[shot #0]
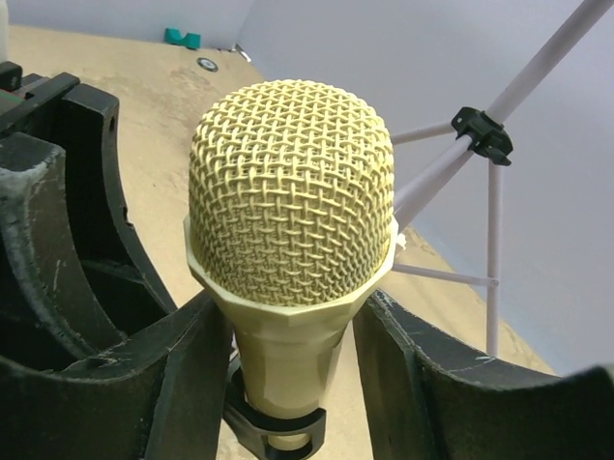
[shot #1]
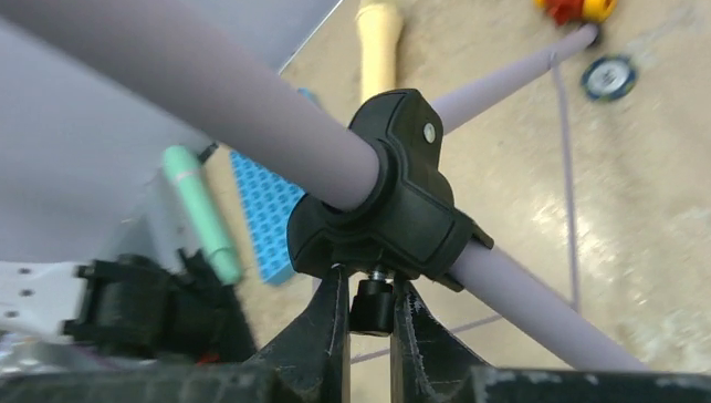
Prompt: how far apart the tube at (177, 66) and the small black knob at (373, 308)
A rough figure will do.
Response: About 0.07 m, straight-line.

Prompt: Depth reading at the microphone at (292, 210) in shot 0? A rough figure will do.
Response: Its depth is about 0.07 m.

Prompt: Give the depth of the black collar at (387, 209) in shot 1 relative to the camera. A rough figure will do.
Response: 0.12 m.

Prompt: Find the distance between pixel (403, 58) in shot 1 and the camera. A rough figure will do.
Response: I'd say 0.50 m.

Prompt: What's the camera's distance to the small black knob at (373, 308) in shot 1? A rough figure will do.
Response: It's 0.12 m away.

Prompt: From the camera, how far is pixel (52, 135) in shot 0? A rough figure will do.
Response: Roughly 0.11 m from the viewpoint.

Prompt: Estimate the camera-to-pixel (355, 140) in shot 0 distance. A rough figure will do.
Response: Close to 0.08 m.

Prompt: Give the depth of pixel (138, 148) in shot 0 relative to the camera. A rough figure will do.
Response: 0.51 m or so.

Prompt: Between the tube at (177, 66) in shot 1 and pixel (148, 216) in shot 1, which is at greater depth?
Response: That's pixel (148, 216) in shot 1.

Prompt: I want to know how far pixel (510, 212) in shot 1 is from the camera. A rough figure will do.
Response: Depth: 0.37 m.

